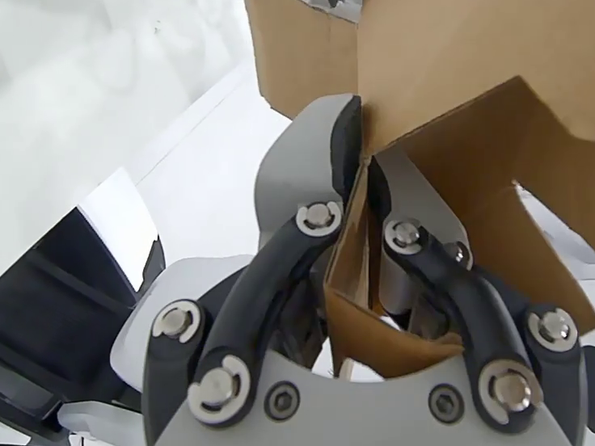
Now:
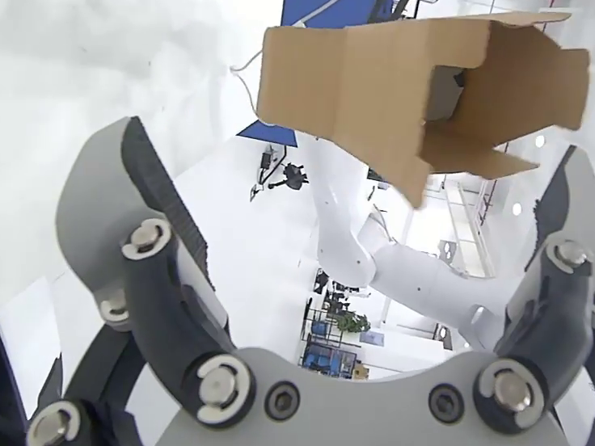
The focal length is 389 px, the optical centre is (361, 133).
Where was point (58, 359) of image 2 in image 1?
[156, 241]
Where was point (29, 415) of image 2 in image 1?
[137, 287]
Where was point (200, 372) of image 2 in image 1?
on the gripper
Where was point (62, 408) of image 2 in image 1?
on the gripper
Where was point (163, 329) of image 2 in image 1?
on the gripper
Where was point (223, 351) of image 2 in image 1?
on the gripper
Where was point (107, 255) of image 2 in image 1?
on the gripper
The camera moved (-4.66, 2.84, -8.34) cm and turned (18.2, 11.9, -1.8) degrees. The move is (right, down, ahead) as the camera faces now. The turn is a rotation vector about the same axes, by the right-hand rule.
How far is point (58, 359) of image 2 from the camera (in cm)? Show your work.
Same point in image 1: (156, 241)
Lens distortion: too large to triangulate
Estimated depth ≈ 75.5 cm
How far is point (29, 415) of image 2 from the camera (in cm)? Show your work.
Same point in image 1: (137, 287)
Lens distortion: too large to triangulate
Estimated depth ≈ 66.6 cm
